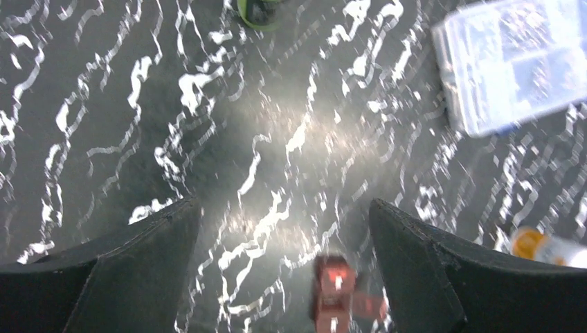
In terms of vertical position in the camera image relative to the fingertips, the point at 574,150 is further up.
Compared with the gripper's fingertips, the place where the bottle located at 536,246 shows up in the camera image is lower.
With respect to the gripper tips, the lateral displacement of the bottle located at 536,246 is 31.6 cm to the right.
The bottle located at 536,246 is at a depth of 37.3 cm.
